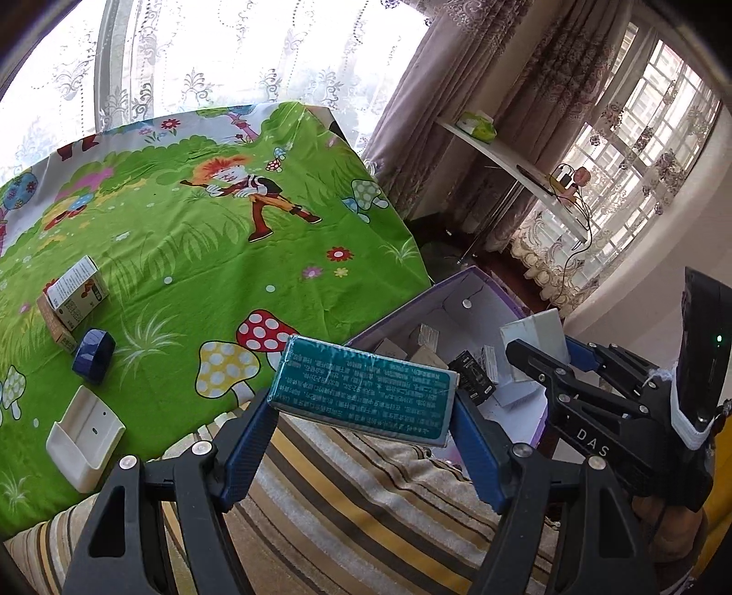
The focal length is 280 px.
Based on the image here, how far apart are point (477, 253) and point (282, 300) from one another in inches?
66.76

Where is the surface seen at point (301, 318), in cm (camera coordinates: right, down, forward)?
(-6.2, 0.2, 29.0)

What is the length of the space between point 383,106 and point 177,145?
0.748 m

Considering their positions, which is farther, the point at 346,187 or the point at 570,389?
the point at 346,187

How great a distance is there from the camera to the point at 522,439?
0.316 meters

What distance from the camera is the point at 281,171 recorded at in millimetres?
445

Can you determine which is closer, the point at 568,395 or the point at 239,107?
the point at 568,395

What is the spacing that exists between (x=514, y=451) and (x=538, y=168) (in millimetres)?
1598

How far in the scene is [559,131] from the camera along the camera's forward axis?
36.40 inches

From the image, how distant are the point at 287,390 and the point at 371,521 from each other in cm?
9.0

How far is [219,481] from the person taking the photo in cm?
6.3

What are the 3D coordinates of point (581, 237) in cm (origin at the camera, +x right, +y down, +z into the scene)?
(70.4, -25.2, 67.2)

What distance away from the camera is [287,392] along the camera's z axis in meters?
0.100

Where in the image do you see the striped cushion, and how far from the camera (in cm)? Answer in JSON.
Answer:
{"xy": [357, 499], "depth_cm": 13.3}

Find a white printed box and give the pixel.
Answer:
(76, 293)

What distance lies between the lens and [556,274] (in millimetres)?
1370

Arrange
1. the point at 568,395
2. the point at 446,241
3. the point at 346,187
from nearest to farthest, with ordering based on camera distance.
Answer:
the point at 568,395
the point at 346,187
the point at 446,241

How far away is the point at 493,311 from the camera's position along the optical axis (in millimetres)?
453

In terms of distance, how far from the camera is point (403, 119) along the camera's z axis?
77.9cm
